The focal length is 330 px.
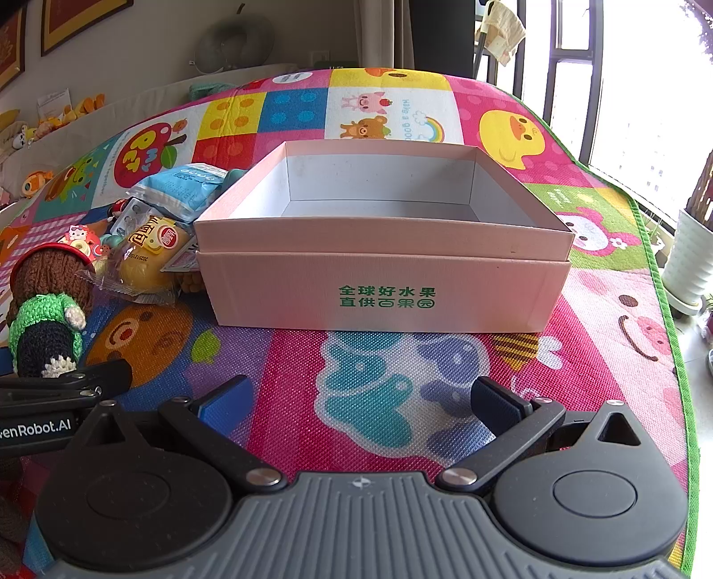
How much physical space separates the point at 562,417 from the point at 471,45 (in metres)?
1.173

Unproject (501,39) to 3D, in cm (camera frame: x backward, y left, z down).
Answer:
(-100.3, -60.0, -112.4)

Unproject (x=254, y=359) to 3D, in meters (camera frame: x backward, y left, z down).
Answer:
(-0.169, 0.057, 0.031)

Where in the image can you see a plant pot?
[690,262]

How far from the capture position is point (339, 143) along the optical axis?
292mm

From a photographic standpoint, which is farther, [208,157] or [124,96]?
[124,96]

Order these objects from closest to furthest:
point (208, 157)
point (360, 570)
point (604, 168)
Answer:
point (360, 570)
point (208, 157)
point (604, 168)

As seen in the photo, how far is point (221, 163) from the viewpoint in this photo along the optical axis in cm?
41.0

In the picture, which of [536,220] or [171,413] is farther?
[536,220]

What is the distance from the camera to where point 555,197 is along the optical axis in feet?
1.184

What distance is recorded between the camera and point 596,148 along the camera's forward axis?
1.891 m

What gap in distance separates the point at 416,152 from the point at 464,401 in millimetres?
240

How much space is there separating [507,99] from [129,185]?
24.85 inches

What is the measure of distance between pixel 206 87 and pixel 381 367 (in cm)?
113.4

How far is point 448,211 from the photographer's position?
31.3 centimetres

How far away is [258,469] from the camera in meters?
0.058

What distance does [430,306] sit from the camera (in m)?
0.169

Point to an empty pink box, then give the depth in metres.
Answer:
[383, 249], 0.150 metres

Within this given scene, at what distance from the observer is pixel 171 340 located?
6.95 inches
